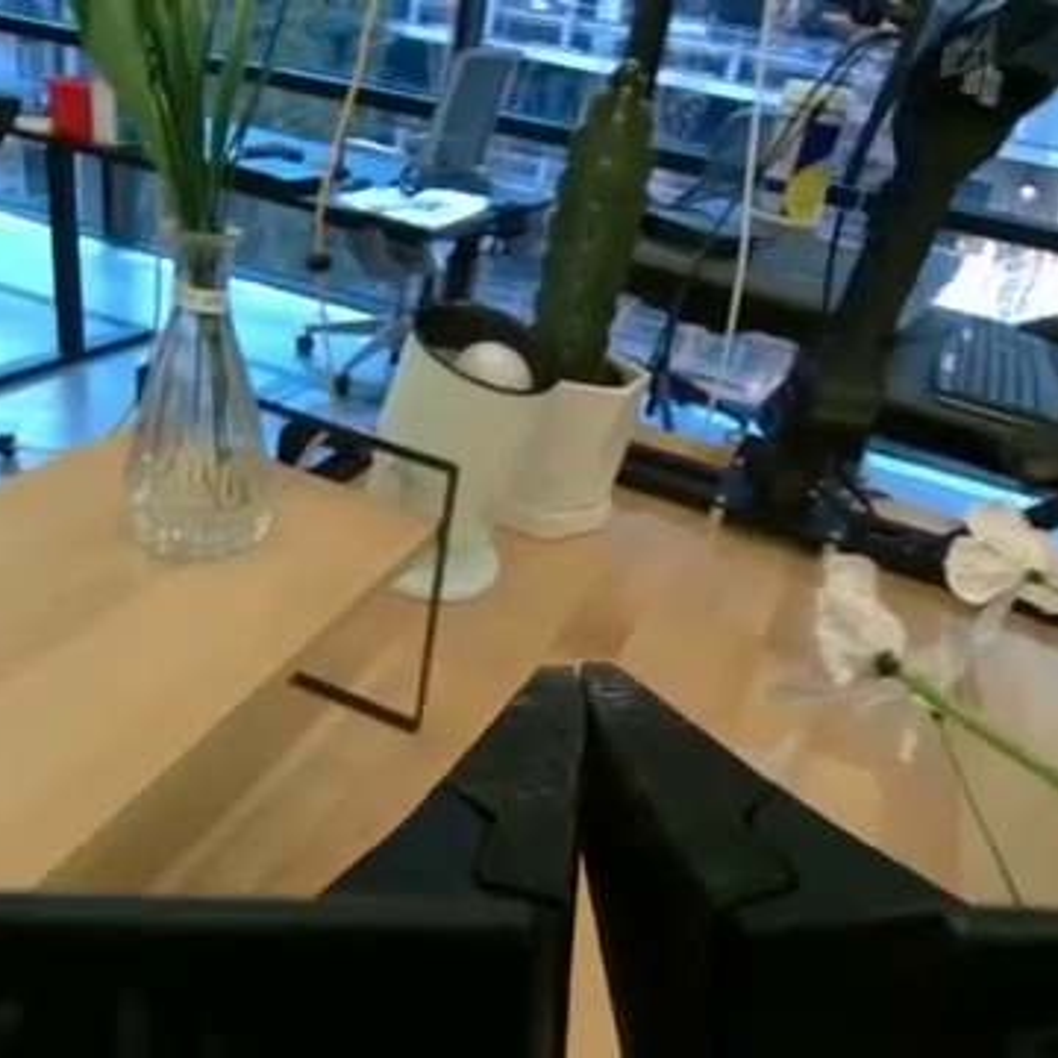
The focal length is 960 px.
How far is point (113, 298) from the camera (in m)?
3.706
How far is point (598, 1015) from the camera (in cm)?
43.8
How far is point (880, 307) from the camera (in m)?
0.785
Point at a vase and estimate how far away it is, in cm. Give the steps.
Location: (198, 471)
Edges: (199, 233), (199, 556)
Span in the image = 556 - 233 = 323 px
Actual span ≈ 14.5 cm
Depth = focal length * actual span / span in the image = 960 * 14.5 / 323 = 43.1 cm
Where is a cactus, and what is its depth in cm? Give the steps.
Location: (609, 151)
Edges: (569, 377), (621, 67)
Span in the image = sqrt((621 - 569)^2 + (377 - 67)^2) = 314 px
Actual span ≈ 23.4 cm
Depth = focal length * actual span / span in the image = 960 * 23.4 / 314 = 71.5 cm
